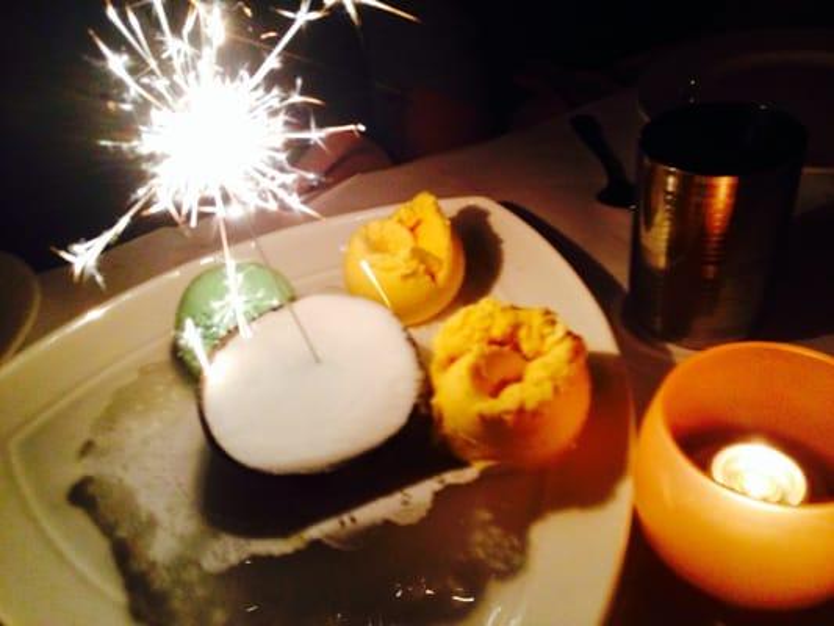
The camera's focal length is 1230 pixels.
[INFO] real length of the lit candle at pixel (759,473): 3.7 cm
[INFO] the ceramic candle holder at pixel (718,512) measured width: 9.5 cm
[INFO] width (the metal tin cup at pixel (709,218)): 6.6 cm
